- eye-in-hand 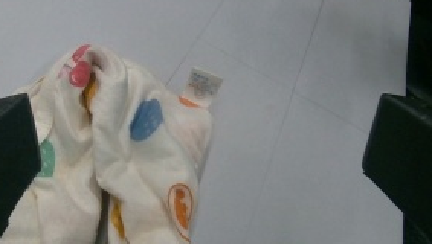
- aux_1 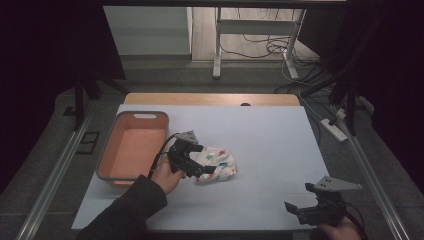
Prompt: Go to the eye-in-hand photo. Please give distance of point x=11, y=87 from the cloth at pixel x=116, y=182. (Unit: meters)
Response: 0.103 metres.

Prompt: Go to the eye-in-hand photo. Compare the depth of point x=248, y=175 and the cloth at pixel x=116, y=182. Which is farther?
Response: Point x=248, y=175.

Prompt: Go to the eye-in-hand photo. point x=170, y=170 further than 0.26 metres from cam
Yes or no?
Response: No.

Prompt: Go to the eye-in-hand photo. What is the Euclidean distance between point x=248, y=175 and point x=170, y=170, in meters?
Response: 0.078 metres.

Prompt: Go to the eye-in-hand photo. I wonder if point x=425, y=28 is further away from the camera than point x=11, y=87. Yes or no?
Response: Yes.

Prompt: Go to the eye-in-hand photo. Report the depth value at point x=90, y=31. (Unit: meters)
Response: 0.243 metres.

